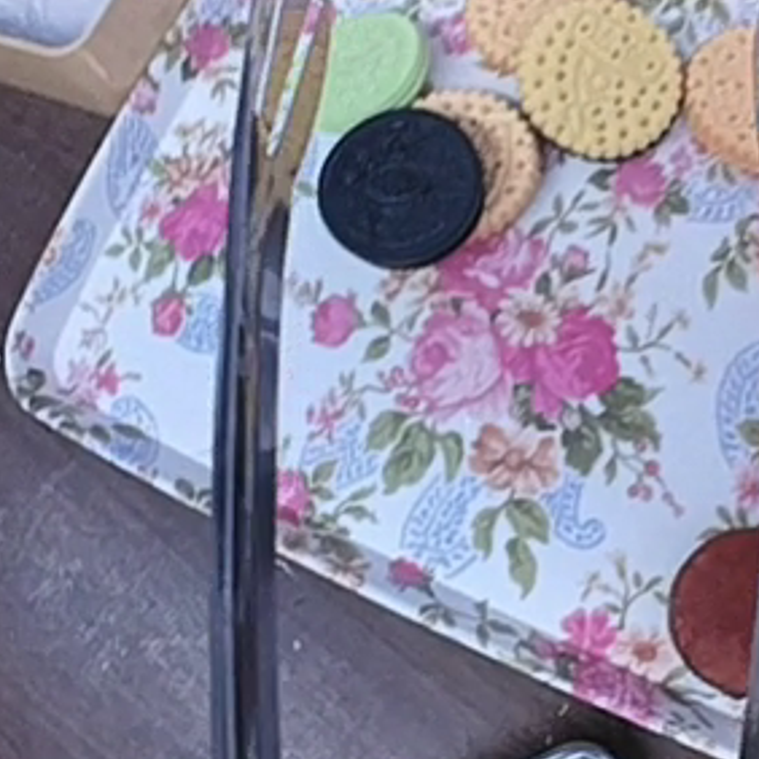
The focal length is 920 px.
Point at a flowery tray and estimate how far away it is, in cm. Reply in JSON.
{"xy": [523, 426], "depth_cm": 25.5}
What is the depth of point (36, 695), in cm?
26.3
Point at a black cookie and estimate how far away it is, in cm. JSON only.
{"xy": [402, 178], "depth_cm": 24.0}
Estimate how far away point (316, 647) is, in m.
0.257
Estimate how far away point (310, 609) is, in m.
0.259
